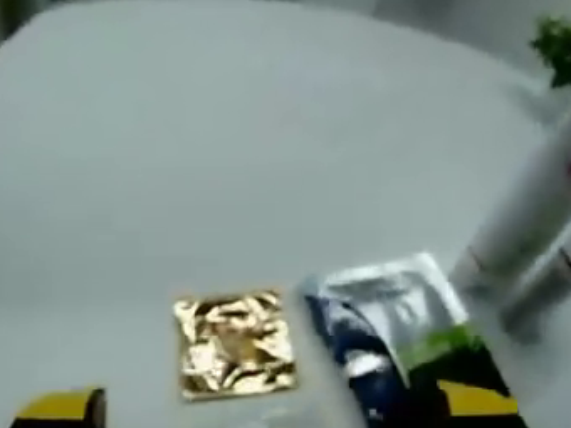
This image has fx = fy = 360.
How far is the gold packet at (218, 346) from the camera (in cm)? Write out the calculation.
Actual size ≈ 6.2 cm
Endpoints: (180, 350), (289, 340)
Apparent size = √((289 − 180)² + (350 − 340)²) = 109 px
Depth = focal length × actual size / apparent size = 360 × 6.2 / 109 = 20.5 cm
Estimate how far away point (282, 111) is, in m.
0.38
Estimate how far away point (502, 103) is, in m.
0.61
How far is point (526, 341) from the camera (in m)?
0.22
